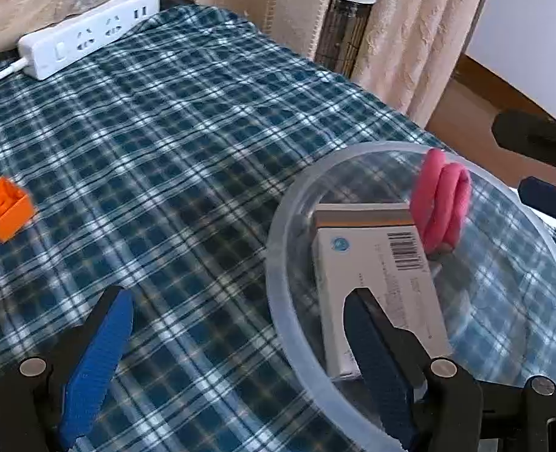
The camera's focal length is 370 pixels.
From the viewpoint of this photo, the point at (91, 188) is 23.1 cm away.
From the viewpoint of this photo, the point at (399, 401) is 7.5 cm away.
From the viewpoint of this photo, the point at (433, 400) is 7.3 cm away.
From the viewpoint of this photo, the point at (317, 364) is 15.7 cm away.
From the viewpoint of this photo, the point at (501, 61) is 195.0 cm away.
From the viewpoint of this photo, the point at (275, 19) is 50.8 cm away.
